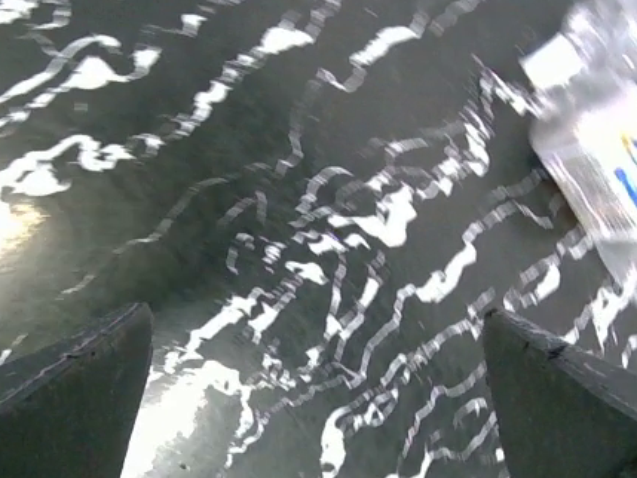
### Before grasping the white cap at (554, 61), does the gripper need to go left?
No.

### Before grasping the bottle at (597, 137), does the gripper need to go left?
No.

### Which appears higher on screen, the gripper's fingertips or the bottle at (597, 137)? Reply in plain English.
In the camera image, the bottle at (597, 137) appears higher than the gripper's fingertips.

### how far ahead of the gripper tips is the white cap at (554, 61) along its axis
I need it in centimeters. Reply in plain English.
Moving straight along its axis, the tool tip reaches the level of the white cap at (554, 61) after 23.6 cm.

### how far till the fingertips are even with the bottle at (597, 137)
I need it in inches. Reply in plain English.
Depth-wise, along the approach, the bottle at (597, 137) lies in front of the fingers by 7.6 in.

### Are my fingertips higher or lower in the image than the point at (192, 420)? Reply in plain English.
In the image, the fingertips appear higher than the point at (192, 420).

